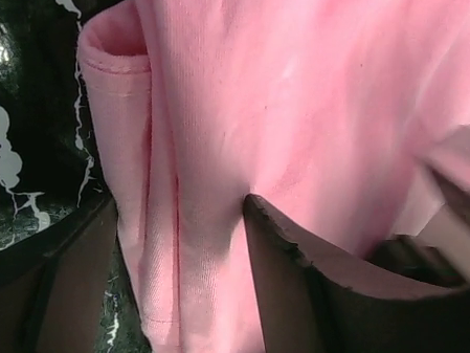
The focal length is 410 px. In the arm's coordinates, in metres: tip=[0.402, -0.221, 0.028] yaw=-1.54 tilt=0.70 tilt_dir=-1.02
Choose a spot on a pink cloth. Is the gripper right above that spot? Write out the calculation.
Pink cloth: at (298, 43)
Going straight down, the gripper lands at: (177, 204)
Error right in the picture ≈ 0.041 m
Error up in the picture ≈ 0.056 m
Picture right, in the arm's axes = (cos(yaw), sin(yaw)) = (cos(-1.54), sin(-1.54)) = (0.031, -1.000)
Picture up, in the arm's axes = (-sin(yaw), cos(yaw)) = (1.000, 0.031)
Move = error right · picture right + error up · picture up = 0.041 · (0.031, -1.000) + 0.056 · (1.000, 0.031) = (0.057, -0.039) m
New position = tip + move = (0.402, -0.221) + (0.057, -0.039) = (0.459, -0.260) m
Distance to move = √(0.057² + (-0.039)²) = 0.069 m
Lined up (within 0.02 m)? 0.069 ≥ 0.02, so no
